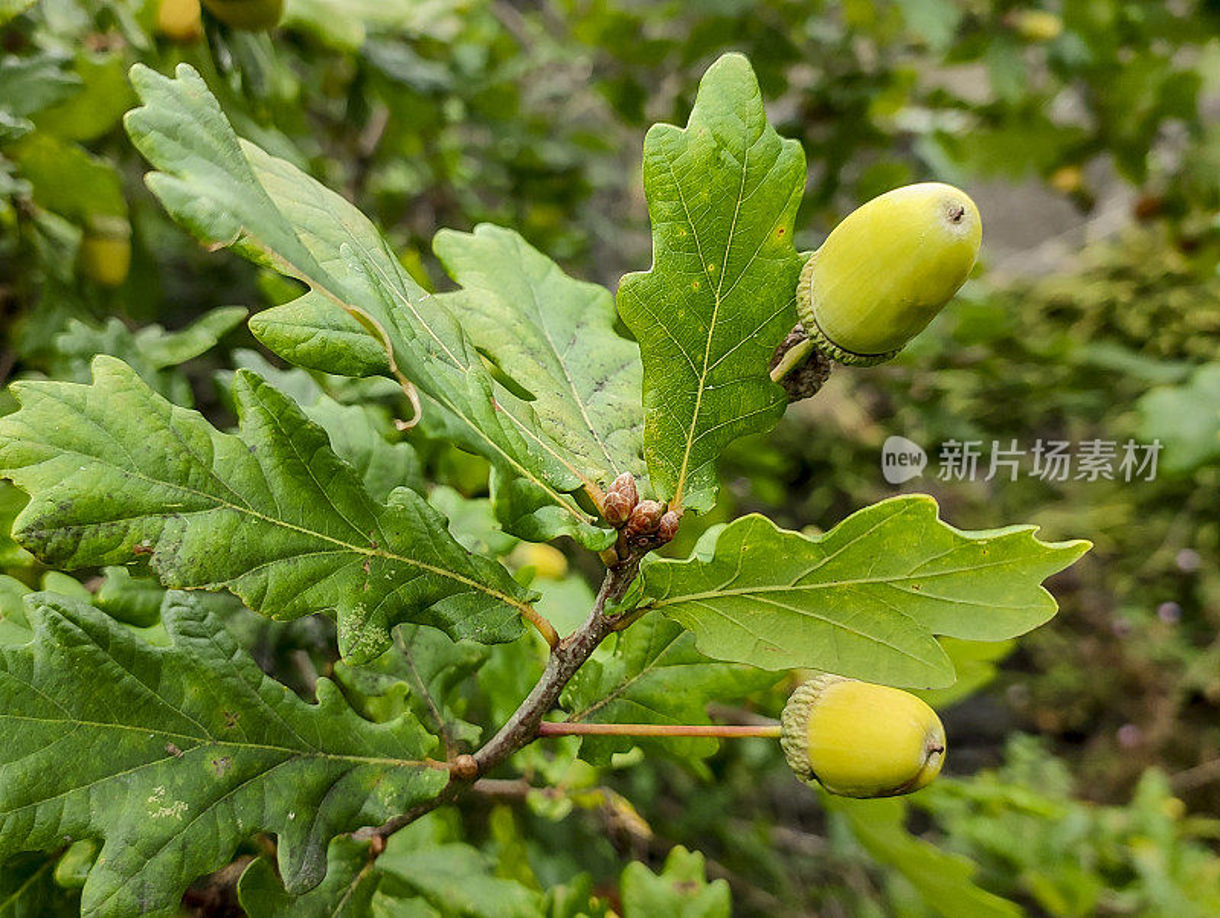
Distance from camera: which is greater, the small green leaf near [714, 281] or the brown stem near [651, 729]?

the brown stem

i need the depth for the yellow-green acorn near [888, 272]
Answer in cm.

14 cm

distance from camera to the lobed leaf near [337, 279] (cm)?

14 cm

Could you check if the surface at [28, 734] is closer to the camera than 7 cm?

no

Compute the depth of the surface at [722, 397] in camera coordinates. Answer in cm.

15 cm

